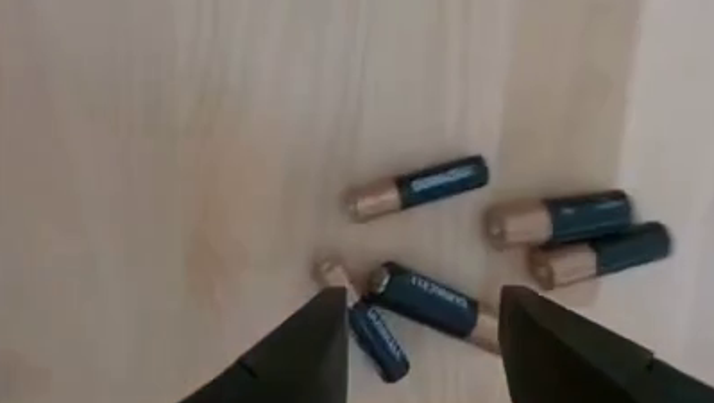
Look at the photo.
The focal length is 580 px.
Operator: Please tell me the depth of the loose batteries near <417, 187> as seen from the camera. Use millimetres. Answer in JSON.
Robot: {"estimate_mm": 160}
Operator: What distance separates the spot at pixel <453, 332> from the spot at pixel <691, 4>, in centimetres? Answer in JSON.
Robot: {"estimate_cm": 13.4}
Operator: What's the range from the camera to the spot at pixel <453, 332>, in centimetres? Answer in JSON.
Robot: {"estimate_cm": 17.1}
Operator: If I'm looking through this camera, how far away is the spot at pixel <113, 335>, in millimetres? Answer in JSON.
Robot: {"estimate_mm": 153}
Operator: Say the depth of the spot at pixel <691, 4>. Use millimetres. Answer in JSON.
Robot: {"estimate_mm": 189}
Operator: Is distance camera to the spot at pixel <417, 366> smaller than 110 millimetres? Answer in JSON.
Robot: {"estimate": false}
